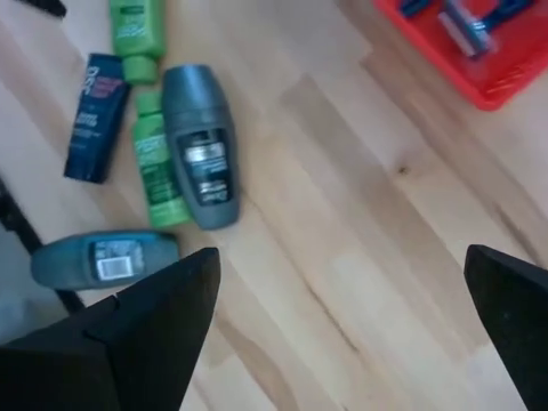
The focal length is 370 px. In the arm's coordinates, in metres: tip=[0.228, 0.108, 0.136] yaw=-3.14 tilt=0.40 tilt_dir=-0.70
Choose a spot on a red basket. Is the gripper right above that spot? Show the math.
Red basket: at (502, 46)
Going straight down, the gripper lands at: (401, 212)
Offset right in the image ~ 0.056 m
Offset up in the image ~ 0.102 m
Image right, in the arm's axes = (cos(yaw), sin(yaw)) = (cos(-3.14), sin(-3.14)) = (-1.000, -0.002)
Image up, in the arm's axes = (-sin(yaw), cos(yaw)) = (0.002, -1.000)
Move = offset right * image right + offset up * image up = 0.056 * (-1.000, -0.002) + 0.102 * (0.002, -1.000) = (-0.056, -0.102) m
New position = tip + move = (0.228, 0.108) + (-0.056, -0.102) = (0.172, 0.006) m
Length of the move = sqrt((-0.056)**2 + (-0.102)**2) = 0.116 m
Lined up (within 0.02 m)? 0.116 >= 0.02, so no
